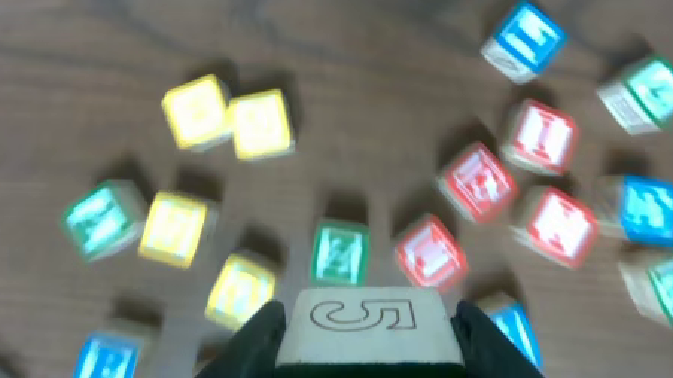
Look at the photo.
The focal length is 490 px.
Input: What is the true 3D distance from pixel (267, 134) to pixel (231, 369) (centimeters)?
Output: 20.8 cm
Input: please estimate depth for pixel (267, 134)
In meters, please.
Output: 0.270 m
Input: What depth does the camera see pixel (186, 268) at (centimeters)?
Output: 30.3 cm
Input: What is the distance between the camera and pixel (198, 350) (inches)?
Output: 11.9 in
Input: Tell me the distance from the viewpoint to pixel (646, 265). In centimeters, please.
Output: 26.9 cm
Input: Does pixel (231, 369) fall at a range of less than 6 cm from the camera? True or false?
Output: false
